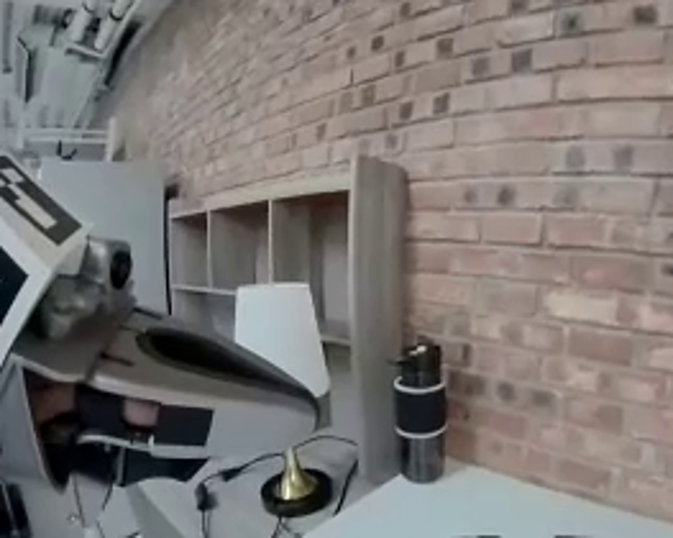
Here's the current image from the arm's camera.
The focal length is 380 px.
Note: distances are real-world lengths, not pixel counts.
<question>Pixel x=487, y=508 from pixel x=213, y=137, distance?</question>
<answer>1463 millimetres</answer>
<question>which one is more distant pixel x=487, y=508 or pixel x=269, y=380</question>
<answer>Pixel x=487, y=508</answer>
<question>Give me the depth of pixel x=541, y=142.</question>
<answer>564 millimetres</answer>
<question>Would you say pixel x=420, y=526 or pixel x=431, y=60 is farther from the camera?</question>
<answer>Pixel x=431, y=60</answer>
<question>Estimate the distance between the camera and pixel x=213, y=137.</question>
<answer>1508 millimetres</answer>
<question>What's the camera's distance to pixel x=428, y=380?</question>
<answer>626 millimetres</answer>
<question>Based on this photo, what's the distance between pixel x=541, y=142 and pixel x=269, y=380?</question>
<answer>565 millimetres</answer>
